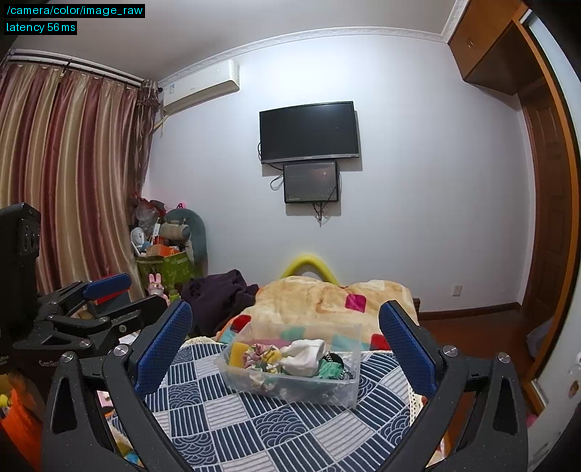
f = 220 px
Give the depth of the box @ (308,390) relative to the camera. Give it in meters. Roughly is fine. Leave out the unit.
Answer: 0.3
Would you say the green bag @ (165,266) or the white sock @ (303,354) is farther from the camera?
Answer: green bag
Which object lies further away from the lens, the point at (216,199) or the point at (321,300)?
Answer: point at (216,199)
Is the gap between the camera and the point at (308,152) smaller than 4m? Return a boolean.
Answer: True
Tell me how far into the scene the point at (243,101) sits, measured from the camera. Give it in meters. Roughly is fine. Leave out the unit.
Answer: 1.6
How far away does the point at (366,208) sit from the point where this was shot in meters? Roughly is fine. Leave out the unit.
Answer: 1.5
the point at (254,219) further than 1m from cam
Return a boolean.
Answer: True
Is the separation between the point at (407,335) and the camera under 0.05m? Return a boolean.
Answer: False
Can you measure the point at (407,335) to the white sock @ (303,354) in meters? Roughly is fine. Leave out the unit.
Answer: 0.3
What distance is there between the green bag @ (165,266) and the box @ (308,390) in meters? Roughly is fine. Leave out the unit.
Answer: 1.6
